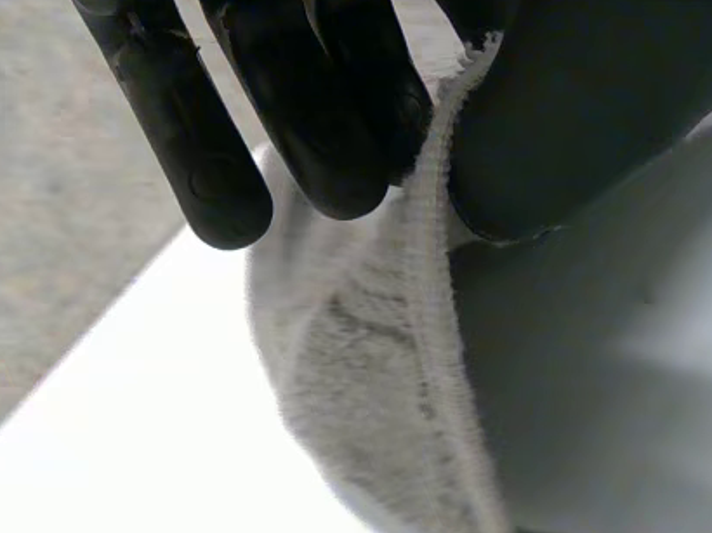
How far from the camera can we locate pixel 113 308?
0.598 meters

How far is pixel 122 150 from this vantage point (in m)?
0.608

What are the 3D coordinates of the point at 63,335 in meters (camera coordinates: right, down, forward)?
(-0.246, 0.058, 0.607)

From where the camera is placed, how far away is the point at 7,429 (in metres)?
0.563

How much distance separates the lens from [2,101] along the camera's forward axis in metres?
0.565

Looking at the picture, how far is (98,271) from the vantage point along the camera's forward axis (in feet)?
2.006

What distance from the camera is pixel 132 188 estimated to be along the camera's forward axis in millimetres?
615

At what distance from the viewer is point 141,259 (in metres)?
0.625

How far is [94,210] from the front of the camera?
0.605 m

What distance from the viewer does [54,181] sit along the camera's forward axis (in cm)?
58.8
